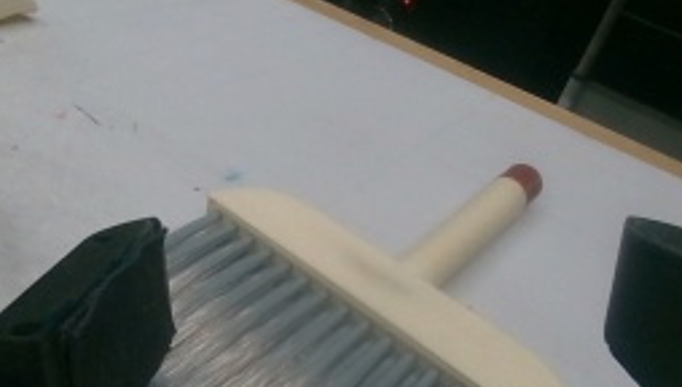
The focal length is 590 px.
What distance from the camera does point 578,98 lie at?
67.31 inches

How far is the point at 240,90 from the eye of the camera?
380mm

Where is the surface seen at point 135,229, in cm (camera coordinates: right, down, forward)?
(-3.2, 0.6, 9.0)

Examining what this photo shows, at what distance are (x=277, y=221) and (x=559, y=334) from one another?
0.441 feet

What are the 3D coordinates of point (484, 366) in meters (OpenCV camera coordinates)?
(0.049, 0.059, 0.194)

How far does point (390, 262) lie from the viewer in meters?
0.229

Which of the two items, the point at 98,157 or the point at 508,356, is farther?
the point at 98,157

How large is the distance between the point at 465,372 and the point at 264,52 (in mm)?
315

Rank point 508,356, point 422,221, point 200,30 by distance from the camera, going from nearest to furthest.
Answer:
point 508,356 → point 422,221 → point 200,30

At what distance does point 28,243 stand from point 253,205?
0.285 feet

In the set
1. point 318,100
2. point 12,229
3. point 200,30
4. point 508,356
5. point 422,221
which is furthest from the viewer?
point 200,30

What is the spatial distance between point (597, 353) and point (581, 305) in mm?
30

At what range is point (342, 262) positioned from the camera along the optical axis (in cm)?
22.3

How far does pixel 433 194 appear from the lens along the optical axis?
329mm

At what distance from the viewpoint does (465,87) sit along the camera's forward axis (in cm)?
48.5

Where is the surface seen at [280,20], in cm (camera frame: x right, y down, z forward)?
(-5.2, -14.8, 51.2)

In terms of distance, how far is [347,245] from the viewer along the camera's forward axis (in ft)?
0.758

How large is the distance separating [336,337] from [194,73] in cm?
24.0

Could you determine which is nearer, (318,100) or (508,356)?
(508,356)

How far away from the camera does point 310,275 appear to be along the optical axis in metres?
0.216

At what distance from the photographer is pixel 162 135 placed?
30.9 centimetres

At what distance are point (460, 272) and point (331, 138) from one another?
0.407ft

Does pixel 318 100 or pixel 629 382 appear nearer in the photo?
pixel 629 382
